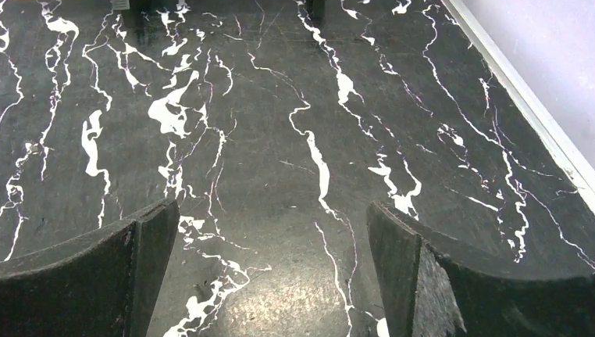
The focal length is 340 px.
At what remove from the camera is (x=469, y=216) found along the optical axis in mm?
201

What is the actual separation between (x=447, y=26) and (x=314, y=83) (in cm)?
12.7

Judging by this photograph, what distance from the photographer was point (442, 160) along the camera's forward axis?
0.719 feet

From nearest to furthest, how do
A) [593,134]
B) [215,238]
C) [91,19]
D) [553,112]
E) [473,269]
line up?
1. [473,269]
2. [215,238]
3. [593,134]
4. [553,112]
5. [91,19]

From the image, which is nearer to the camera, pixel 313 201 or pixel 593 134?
pixel 313 201

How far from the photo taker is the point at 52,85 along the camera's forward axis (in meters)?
0.244

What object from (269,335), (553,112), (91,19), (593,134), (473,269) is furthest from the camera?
(91,19)

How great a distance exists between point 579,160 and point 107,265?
271 mm

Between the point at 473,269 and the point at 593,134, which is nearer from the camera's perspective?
the point at 473,269

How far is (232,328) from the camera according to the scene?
17.1cm

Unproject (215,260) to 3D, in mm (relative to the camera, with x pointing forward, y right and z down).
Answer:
(187, -46, 51)

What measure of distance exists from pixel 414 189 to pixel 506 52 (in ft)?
0.491

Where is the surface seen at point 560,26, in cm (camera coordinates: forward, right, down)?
(23.8, 18.3, -9.8)

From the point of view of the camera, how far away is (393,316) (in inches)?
4.57

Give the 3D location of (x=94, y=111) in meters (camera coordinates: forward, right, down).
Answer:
(0.233, -0.144, -0.040)

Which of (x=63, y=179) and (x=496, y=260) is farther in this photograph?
(x=63, y=179)

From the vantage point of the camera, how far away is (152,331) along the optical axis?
0.170 m

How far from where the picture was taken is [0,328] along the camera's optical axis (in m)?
0.056

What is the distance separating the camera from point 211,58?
0.842ft

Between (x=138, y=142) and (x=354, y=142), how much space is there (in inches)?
5.63

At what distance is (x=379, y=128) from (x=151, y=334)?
0.593 ft

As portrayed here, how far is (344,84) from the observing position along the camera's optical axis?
0.246 meters

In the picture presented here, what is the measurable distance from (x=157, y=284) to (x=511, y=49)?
0.983 ft
